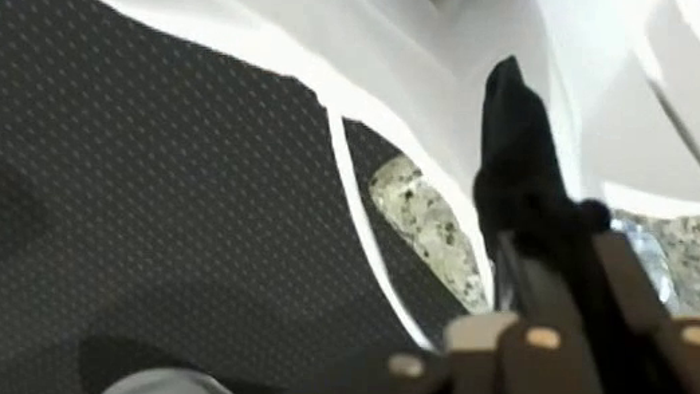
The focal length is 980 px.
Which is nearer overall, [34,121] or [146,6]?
[146,6]

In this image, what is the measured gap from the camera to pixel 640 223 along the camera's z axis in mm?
640

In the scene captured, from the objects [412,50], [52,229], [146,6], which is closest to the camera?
[146,6]

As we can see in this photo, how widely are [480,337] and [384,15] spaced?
15.33 inches

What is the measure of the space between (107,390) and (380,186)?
1.638 m

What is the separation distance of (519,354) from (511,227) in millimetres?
48

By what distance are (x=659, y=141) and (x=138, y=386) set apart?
1836 millimetres

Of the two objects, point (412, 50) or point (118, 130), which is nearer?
point (412, 50)

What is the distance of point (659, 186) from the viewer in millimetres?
348

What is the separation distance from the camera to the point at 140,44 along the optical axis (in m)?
1.615

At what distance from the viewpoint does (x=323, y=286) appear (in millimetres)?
1953

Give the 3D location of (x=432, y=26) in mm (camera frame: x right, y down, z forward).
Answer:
(46, -96, 550)

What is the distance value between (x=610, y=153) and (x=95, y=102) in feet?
4.652

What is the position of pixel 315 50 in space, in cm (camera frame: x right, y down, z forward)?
(-1.1, -4.8, 32.2)

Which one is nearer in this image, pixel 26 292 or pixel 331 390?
pixel 331 390

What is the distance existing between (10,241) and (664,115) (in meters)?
1.670

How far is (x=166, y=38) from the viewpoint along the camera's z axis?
1611mm

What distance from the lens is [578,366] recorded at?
12.0cm

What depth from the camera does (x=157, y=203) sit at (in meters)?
1.805

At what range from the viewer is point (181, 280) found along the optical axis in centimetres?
192.8

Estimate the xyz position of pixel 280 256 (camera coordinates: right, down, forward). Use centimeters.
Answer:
(-13.2, 11.5, 190.2)

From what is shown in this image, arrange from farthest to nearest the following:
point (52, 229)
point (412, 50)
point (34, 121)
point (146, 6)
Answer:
point (52, 229)
point (34, 121)
point (412, 50)
point (146, 6)

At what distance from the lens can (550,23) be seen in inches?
18.40
